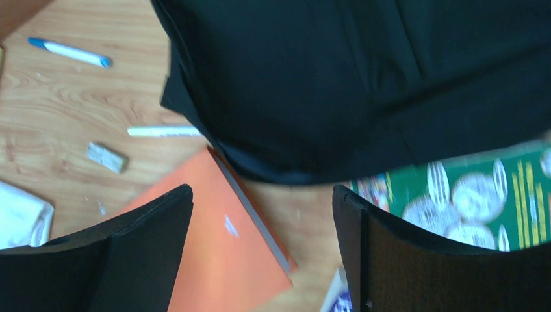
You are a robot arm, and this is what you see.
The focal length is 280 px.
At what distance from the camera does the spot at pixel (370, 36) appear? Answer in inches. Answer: Close to 9.6 inches.
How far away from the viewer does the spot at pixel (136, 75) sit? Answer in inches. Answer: Somewhere near 14.0 inches.
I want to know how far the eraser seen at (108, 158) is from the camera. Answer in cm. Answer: The camera is 35.5 centimetres from the eraser seen at (108, 158).
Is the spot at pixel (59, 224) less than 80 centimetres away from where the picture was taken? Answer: yep
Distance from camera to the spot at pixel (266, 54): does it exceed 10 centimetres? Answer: yep
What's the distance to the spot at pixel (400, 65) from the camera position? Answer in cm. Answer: About 24.5 centimetres.
